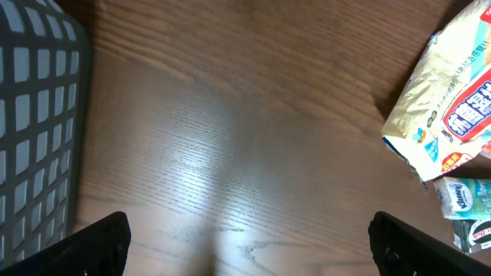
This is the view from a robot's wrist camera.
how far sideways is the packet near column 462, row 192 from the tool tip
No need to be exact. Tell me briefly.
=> Close to 28 cm to the right.
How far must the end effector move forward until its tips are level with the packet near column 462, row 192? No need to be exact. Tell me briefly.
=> 18 cm or so.
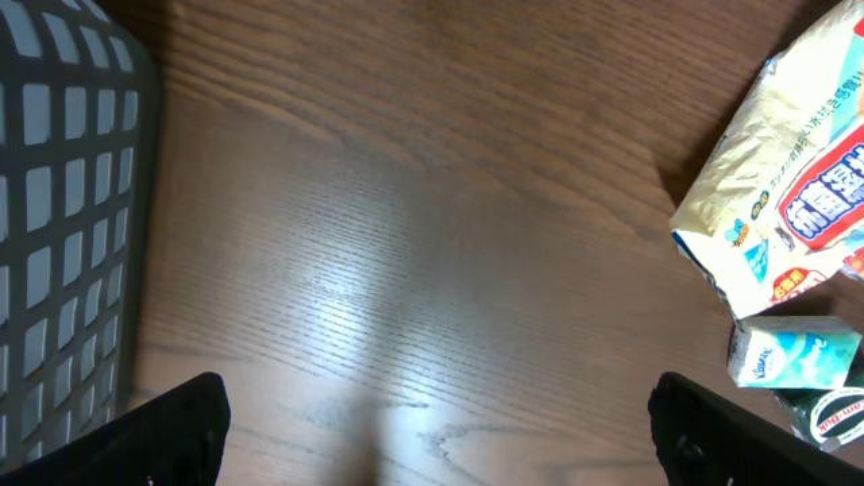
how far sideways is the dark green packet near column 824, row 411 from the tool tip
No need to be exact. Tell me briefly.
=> Close to 31 cm to the right.
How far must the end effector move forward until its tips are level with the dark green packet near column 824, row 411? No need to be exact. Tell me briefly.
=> 18 cm or so.
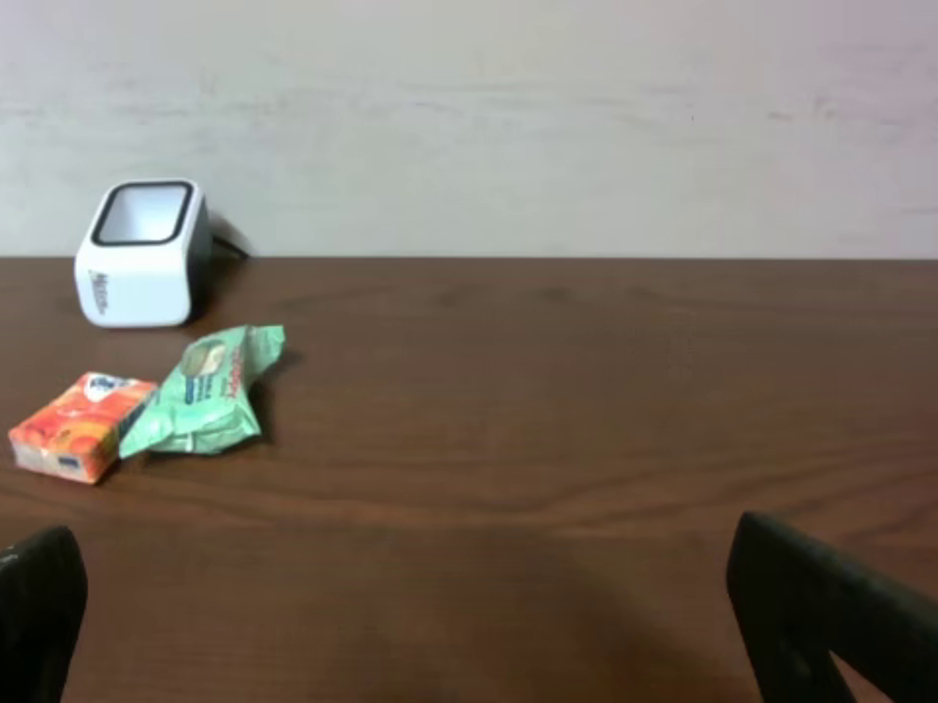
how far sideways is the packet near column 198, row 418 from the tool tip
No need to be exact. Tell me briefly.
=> Close to 11 cm to the left.
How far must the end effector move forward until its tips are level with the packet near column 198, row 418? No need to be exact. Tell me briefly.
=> 23 cm or so.
